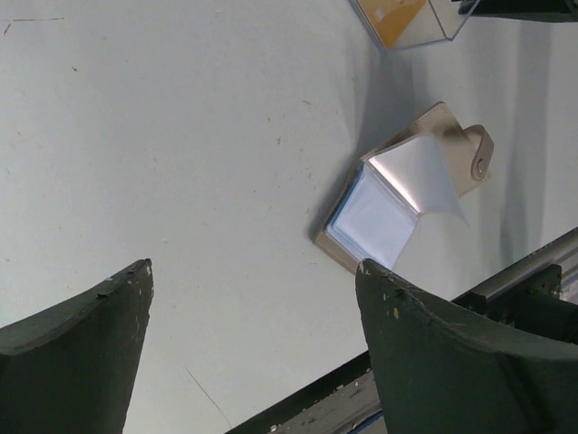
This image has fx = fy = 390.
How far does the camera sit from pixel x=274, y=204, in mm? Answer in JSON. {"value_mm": 300}
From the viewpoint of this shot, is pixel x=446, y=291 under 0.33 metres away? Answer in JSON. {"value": false}
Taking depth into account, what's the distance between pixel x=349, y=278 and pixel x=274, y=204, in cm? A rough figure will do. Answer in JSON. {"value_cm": 11}
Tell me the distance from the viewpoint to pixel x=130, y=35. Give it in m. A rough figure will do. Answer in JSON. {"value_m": 0.22}
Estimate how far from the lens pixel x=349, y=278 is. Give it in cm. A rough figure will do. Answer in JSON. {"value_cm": 36}
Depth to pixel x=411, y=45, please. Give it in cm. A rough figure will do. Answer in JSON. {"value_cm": 35}
